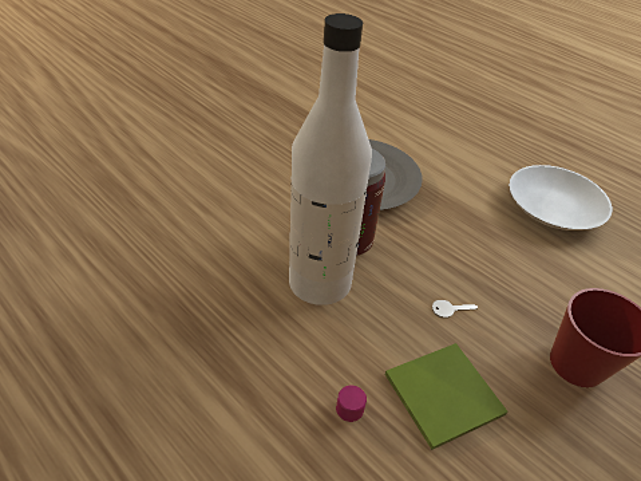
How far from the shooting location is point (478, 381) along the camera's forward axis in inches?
20.29

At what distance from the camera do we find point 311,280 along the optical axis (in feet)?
1.841

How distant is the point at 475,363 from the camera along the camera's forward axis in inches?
21.26

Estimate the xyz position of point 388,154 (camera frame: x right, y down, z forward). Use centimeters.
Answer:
(10.7, -13.2, 80.0)

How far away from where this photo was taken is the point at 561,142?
880 mm

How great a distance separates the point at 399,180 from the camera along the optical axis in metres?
0.761

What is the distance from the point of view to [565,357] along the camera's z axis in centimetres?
51.4

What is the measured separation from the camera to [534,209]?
2.411 feet

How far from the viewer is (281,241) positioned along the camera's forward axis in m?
0.660

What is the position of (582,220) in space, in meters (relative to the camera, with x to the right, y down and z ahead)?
(0.375, -0.028, 0.721)

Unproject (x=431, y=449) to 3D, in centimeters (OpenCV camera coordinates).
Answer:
(10.6, 19.8, 46.6)

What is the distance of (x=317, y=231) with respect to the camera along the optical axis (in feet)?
1.670
